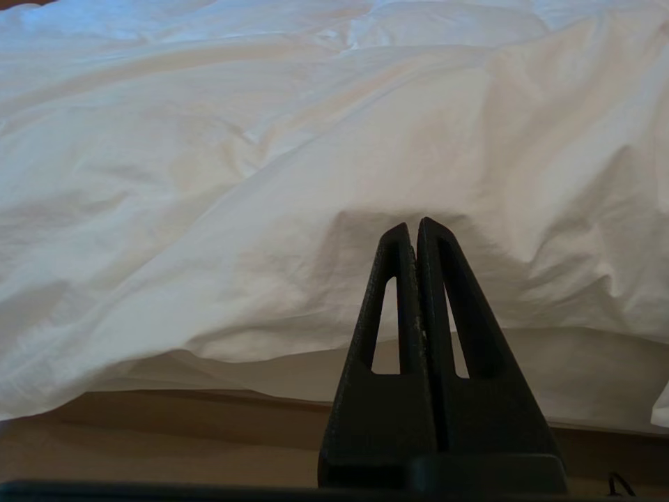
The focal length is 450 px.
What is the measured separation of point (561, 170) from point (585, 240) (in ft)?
0.179

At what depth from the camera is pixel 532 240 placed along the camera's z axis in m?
0.297

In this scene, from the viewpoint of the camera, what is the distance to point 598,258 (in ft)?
1.038

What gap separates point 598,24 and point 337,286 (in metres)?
0.338

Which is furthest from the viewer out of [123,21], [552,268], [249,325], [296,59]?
[123,21]

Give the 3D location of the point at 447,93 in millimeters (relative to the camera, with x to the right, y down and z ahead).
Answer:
(80, -111, 313)

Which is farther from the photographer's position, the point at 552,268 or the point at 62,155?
the point at 62,155

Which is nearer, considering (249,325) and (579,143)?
(249,325)

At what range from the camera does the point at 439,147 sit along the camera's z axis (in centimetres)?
28.3

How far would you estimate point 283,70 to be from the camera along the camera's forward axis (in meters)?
0.558

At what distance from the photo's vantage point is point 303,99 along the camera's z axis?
0.489m

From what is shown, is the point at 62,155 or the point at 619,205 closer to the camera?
the point at 619,205

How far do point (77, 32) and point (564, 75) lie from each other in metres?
0.669

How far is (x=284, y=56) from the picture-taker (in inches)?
23.50

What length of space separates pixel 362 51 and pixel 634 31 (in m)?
0.331

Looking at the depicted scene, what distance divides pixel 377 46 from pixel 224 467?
67.2cm

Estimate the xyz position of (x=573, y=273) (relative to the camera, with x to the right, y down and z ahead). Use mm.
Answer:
(173, 16, 315)

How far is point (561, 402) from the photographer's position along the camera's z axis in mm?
412

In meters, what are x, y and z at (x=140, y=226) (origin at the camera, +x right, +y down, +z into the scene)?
(-0.156, -0.019, 0.382)

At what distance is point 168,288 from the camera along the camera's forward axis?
0.924 feet

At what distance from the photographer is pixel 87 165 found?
41.0cm

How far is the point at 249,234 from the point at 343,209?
0.057 metres

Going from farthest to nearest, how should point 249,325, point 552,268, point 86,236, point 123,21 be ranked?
point 123,21
point 86,236
point 552,268
point 249,325
